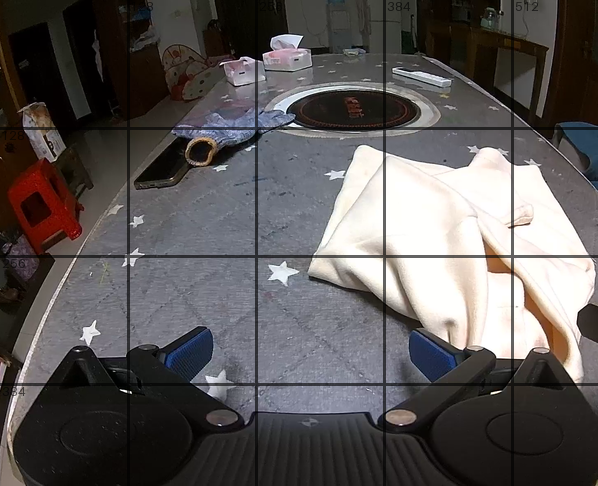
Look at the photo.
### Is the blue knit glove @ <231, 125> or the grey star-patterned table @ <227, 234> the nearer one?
The grey star-patterned table.

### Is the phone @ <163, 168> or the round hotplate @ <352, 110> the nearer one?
The phone.

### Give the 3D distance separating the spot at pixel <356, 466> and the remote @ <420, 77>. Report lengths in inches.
Approximately 30.0 in.

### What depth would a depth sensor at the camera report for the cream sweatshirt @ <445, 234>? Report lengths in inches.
Approximately 7.1 in.

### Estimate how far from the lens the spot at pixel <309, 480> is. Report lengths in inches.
Approximately 1.6 in.

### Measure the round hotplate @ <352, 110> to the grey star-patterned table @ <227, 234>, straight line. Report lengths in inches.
Approximately 13.7 in.

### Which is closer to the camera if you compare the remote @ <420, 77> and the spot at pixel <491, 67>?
The remote @ <420, 77>.

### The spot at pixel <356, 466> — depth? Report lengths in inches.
Approximately 1.7 in.

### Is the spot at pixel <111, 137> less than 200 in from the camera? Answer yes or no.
Yes.

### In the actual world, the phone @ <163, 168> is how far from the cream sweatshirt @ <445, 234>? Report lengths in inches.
Approximately 14.5 in.

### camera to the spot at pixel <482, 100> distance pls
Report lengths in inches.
Approximately 20.4 in.

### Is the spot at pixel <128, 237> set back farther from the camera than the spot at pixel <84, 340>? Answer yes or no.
Yes.

